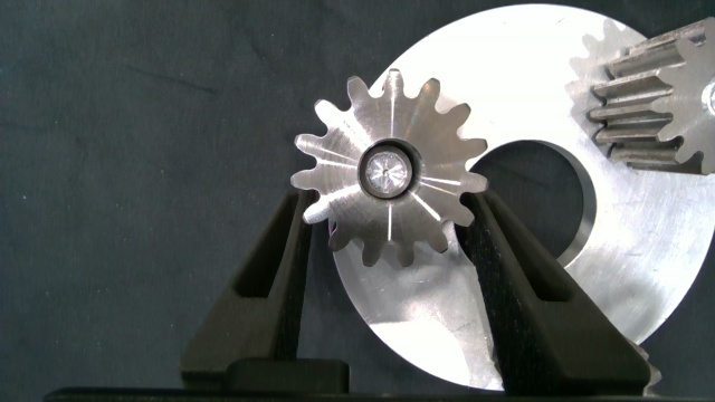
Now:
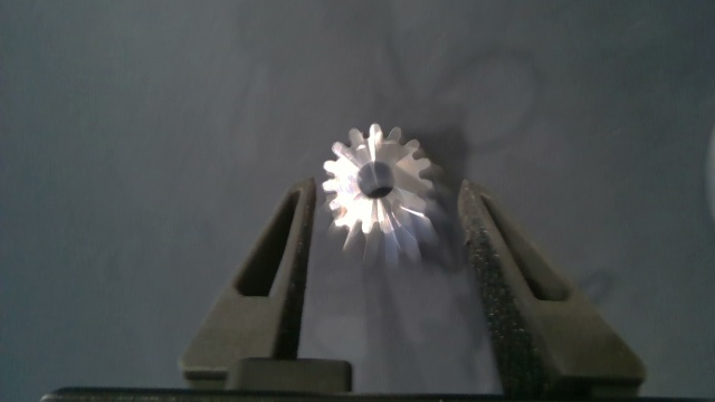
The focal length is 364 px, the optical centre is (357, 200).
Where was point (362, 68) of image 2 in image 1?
out of view
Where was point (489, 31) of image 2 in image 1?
[1, 240]
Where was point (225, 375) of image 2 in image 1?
on the gripper
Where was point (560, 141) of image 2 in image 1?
[162, 336]
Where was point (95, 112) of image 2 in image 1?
out of view
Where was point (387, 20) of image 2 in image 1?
out of view
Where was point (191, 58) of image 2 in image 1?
out of view
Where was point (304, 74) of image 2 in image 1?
out of view
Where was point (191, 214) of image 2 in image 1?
out of view
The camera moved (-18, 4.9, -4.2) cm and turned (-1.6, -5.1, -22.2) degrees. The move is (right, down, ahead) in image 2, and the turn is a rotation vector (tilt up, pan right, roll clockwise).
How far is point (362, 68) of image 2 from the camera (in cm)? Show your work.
In image 1: out of view, so can't triangulate
Depth by eye ≈ 19.1 cm
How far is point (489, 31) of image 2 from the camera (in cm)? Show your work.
In image 1: (1, 240)
Lens distortion: small
Without the rotation = (1, 240) rotated by (1.6, 5.1, 22.2) degrees = (70, 106)
Disparity in x = 70 - 489 = -419 px
Pixels from centre = 70 - 357 = -287 px
Depth = (focal length × move right - pixels from centre × move ahead) / disparity = (364 × (-18) - (-287) × (-4.2)) / (-419) = (-6552 - 1205.4) / (-419) = -7757.4 / (-419) = 18.5 cm
